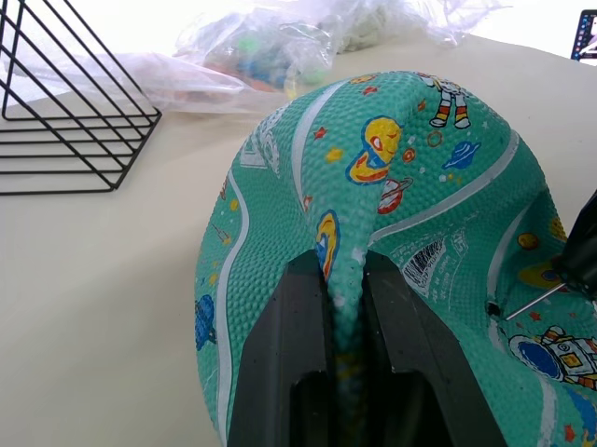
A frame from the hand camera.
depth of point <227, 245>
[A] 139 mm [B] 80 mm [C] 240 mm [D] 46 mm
A
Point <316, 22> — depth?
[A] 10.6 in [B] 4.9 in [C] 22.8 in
C
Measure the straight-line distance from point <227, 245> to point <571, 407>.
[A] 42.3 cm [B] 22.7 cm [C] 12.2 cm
C
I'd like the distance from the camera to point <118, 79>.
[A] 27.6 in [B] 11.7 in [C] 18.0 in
C
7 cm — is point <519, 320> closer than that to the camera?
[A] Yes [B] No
B
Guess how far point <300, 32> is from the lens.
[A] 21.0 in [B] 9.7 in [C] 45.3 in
A
